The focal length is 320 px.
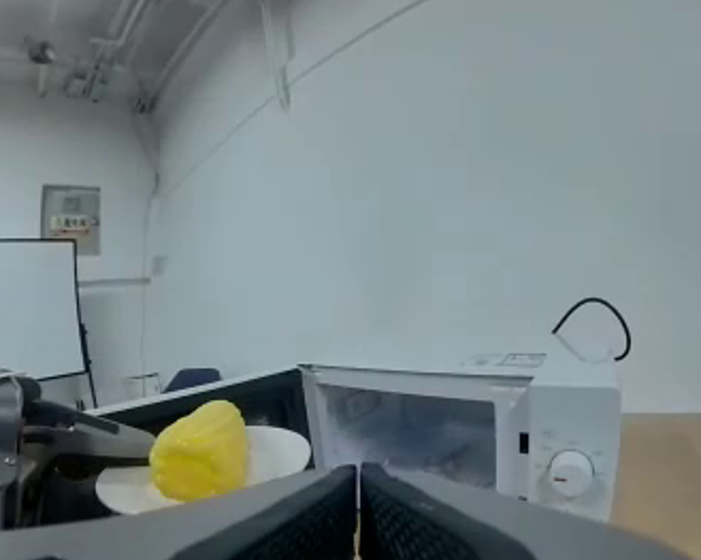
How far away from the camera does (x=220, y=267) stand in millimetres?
1647

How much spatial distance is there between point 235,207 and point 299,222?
0.495m

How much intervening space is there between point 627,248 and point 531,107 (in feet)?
1.409

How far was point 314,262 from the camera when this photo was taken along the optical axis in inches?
47.59

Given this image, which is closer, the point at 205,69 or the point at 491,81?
the point at 491,81

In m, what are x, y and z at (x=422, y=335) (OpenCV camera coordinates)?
(0.216, 0.165, 0.929)

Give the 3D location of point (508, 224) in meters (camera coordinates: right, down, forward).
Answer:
(0.405, -0.148, 0.773)

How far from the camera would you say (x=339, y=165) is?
1.127m

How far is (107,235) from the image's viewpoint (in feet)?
6.660

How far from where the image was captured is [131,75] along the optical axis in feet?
6.376

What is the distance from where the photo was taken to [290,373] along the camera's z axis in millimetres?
444

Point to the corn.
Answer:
(201,452)

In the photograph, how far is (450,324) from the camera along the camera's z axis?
876 millimetres

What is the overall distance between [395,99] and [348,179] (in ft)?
1.028

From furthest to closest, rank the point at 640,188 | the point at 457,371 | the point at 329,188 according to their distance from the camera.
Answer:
the point at 329,188, the point at 640,188, the point at 457,371

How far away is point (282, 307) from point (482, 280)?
82.8 cm

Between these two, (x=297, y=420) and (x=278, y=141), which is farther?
(x=278, y=141)

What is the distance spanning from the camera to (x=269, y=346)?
139.1 centimetres

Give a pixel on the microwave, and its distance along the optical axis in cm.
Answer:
[459,429], 54.0 cm
